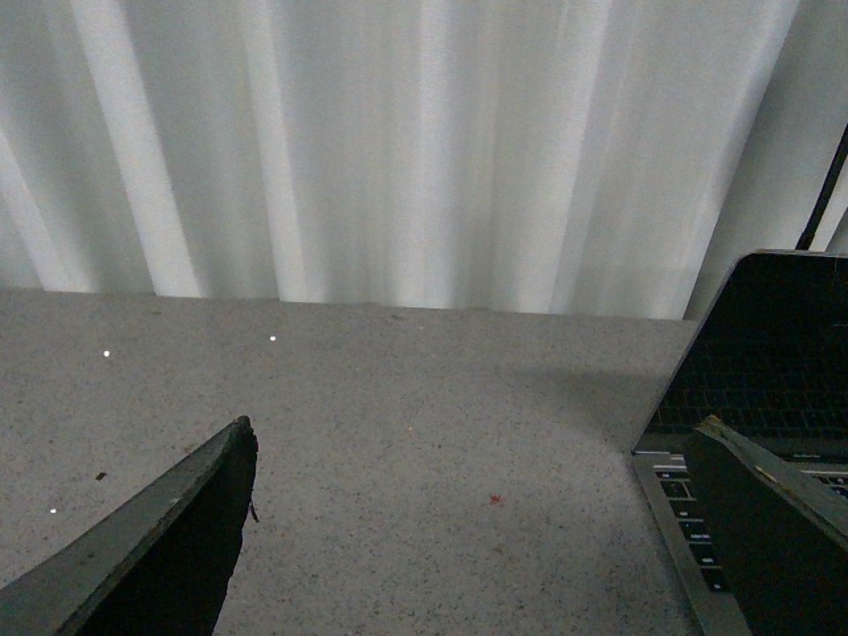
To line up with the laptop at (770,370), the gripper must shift right.
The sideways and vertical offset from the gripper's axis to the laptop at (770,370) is 23.3cm to the right and 14.0cm down.
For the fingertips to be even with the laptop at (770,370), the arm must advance 22.3cm.
